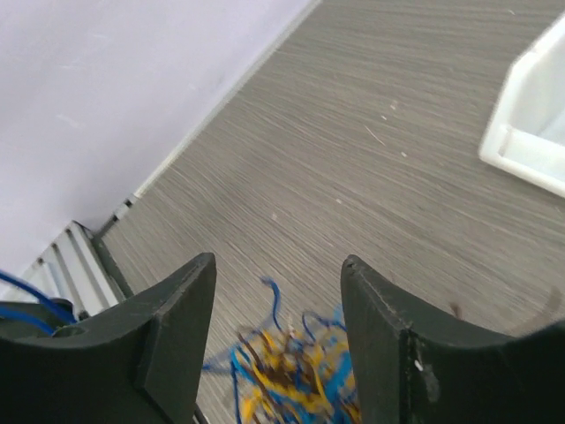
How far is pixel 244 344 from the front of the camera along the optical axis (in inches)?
13.01

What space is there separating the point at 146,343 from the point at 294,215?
306 millimetres

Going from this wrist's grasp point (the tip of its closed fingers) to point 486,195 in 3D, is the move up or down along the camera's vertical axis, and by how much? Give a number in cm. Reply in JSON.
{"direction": "up", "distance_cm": 3.3}

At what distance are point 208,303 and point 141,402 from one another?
64mm

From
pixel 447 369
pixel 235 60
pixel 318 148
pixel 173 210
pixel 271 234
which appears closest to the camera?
pixel 447 369

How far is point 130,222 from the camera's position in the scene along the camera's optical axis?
51.4 centimetres

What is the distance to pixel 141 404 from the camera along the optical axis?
0.073 m

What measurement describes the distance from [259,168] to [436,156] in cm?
19.3

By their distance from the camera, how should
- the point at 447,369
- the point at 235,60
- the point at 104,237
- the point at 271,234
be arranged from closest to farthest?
1. the point at 447,369
2. the point at 271,234
3. the point at 104,237
4. the point at 235,60

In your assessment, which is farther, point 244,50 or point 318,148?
point 244,50

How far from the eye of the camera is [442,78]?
0.378 meters

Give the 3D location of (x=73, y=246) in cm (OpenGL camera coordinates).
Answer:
(-30.1, -5.0, -54.6)

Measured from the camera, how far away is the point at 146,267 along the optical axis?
1.475 ft

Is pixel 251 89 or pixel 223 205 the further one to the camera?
pixel 251 89

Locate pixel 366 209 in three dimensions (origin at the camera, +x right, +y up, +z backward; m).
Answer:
(0.075, 0.002, -0.342)

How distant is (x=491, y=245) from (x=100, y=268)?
1.464 feet

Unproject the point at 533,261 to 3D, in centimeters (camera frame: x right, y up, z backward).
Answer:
(17.0, -3.3, -25.6)

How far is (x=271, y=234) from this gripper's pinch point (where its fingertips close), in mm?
232

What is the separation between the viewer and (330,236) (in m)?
0.346

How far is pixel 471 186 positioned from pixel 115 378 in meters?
0.306

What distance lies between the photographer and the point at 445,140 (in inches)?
13.36

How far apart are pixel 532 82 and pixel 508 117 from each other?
0.083ft

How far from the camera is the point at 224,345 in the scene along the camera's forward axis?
1.115 feet

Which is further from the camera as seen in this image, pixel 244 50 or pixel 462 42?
pixel 244 50

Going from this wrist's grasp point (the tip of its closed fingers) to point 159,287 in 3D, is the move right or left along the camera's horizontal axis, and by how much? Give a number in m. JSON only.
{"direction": "left", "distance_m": 0.032}

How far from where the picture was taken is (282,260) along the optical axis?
358 millimetres

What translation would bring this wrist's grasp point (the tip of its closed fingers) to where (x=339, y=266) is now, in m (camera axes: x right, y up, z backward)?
(0.051, -0.026, -0.176)
